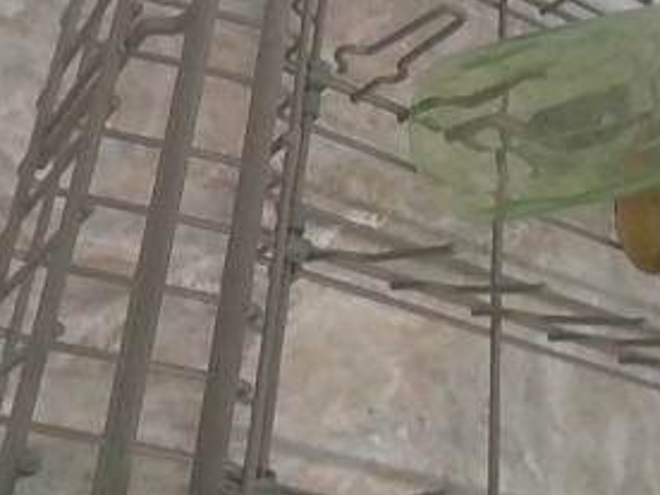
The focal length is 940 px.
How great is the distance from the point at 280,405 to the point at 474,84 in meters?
0.161

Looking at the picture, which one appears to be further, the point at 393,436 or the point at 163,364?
the point at 393,436

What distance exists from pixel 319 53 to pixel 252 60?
0.119 feet

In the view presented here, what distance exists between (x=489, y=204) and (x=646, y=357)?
161 millimetres

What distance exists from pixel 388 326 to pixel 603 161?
0.428ft

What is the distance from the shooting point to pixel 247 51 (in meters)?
0.454

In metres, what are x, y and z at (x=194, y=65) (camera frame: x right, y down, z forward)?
(-0.028, -0.038, 0.194)

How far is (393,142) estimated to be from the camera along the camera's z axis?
1.597 feet

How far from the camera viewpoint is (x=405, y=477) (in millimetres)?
431

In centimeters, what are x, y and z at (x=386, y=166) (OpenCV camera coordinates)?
(2.8, -4.2, 48.0)

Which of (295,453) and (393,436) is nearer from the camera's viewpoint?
(295,453)

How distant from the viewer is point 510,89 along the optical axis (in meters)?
0.393

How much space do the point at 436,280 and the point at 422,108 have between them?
0.291 feet

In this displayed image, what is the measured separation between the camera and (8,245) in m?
0.355

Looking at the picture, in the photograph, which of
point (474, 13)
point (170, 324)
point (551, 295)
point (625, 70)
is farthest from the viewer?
point (474, 13)

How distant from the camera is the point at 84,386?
0.365 m

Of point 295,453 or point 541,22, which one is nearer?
point 295,453

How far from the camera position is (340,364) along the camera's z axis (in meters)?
0.430

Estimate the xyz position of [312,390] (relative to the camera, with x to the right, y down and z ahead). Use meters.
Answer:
(-0.009, 0.062, 0.419)

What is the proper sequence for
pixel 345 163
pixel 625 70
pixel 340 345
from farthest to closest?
pixel 345 163 → pixel 340 345 → pixel 625 70

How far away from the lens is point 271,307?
39.7cm

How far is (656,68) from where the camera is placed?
1.112 feet

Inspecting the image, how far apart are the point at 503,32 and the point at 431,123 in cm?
14.9
